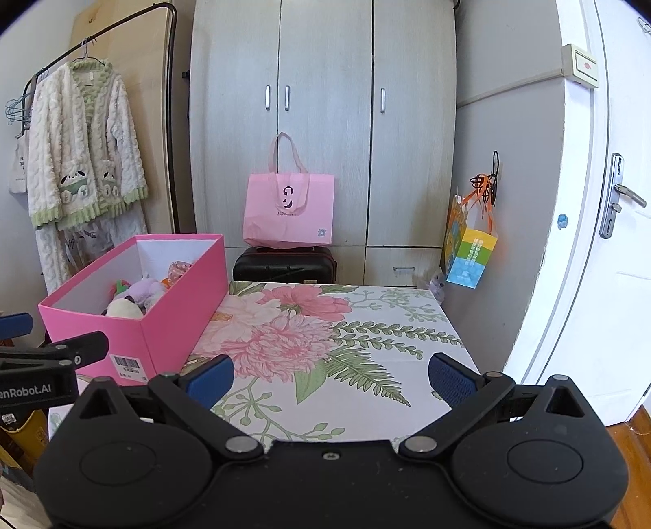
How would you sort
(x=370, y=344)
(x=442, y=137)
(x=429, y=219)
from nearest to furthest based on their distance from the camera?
1. (x=370, y=344)
2. (x=442, y=137)
3. (x=429, y=219)

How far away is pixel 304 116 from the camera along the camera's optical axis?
0.984 metres

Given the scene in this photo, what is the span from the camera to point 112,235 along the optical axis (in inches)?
42.60

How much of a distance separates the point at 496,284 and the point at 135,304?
89.0cm

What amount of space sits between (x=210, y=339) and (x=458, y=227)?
2.528 feet

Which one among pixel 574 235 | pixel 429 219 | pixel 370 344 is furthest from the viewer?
pixel 429 219

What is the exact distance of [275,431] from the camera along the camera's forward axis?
286mm

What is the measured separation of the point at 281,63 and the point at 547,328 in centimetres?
122.2

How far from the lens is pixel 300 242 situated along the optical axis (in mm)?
1030

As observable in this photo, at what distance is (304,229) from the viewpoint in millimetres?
1026

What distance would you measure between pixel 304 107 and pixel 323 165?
24.1 cm

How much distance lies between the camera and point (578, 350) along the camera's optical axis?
2.190ft

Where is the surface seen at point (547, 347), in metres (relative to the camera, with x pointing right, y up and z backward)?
(0.612, -0.165, -0.678)

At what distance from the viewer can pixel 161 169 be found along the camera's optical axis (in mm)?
1111

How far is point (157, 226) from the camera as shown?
48.45 inches

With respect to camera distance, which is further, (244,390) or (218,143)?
(218,143)

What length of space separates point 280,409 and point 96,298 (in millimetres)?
366

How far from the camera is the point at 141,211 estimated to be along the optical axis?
1.157m

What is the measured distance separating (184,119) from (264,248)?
0.781 m

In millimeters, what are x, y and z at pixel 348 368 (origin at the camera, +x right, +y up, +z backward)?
(25, -103, -382)

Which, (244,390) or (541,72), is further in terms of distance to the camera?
(541,72)

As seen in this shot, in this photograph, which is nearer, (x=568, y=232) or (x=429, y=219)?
(x=568, y=232)

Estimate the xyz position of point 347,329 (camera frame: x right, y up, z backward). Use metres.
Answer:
(0.028, -0.063, -0.461)
